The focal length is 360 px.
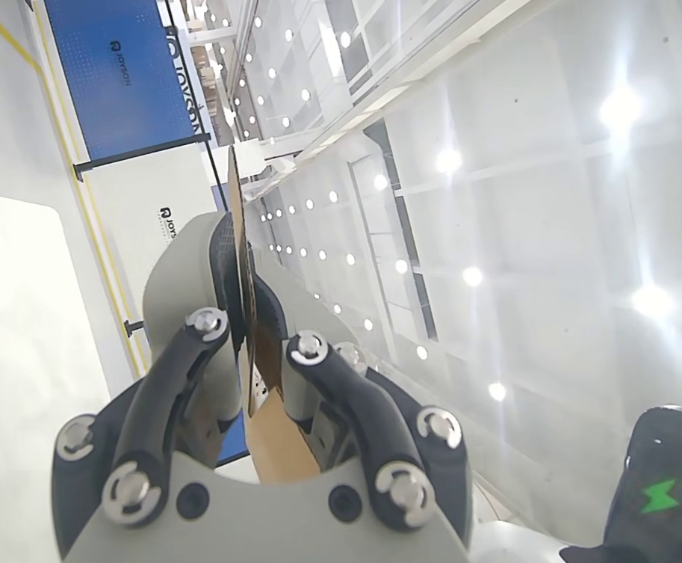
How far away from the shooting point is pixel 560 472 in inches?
193.89

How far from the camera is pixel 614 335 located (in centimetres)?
407.6

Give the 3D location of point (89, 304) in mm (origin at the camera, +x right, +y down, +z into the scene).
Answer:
(-1716, 176, 2197)

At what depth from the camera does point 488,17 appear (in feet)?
12.44

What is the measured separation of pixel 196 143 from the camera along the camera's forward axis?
287.5cm

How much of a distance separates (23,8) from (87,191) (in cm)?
155.7

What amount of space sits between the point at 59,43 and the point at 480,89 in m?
4.43

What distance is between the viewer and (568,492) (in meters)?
4.90

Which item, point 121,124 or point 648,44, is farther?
point 648,44

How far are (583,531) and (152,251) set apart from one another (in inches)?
233.77

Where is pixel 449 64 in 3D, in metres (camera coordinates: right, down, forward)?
(1.357, -2.678, 4.460)

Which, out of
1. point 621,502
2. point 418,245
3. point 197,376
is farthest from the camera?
point 418,245

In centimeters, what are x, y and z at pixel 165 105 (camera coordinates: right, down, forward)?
(-151.1, -154.2, 278.2)

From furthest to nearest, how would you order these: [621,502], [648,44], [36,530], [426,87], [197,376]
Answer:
[426,87] → [648,44] → [621,502] → [36,530] → [197,376]

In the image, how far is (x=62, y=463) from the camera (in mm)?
60

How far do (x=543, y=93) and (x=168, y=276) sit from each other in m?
4.77

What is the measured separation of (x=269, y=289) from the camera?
0.354 ft

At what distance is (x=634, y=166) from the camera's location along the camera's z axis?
366.3 cm

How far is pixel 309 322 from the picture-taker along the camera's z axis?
10.0 centimetres

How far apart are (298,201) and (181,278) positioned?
785.9 centimetres

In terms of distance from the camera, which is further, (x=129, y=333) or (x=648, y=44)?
(x=648, y=44)

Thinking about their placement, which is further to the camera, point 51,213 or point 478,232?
point 478,232

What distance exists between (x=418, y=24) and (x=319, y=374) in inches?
204.93
